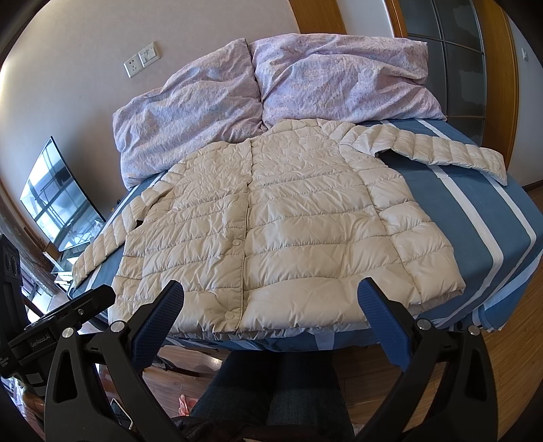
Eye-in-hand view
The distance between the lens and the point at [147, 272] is 11.7in.
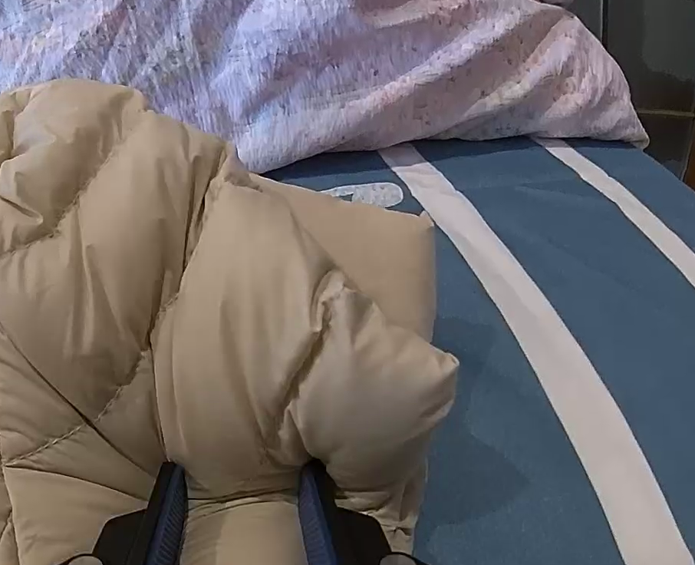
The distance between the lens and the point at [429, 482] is 5.6in.
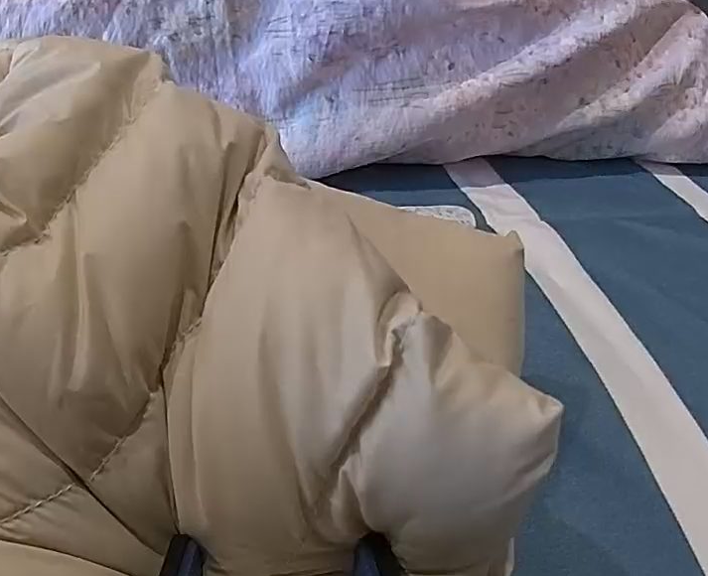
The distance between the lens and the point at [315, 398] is 3.8in.
